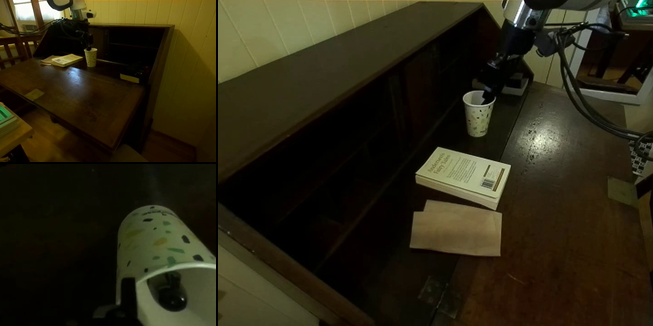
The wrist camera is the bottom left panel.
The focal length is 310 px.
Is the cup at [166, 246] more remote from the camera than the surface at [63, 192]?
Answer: no
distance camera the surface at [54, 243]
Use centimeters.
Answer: around 28.1 centimeters
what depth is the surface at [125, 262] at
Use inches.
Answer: around 8.1 inches
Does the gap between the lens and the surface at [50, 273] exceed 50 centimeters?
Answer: no
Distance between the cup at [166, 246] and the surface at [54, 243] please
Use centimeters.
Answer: around 12.2 centimeters
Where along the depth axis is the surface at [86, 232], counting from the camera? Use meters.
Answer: around 0.277 meters
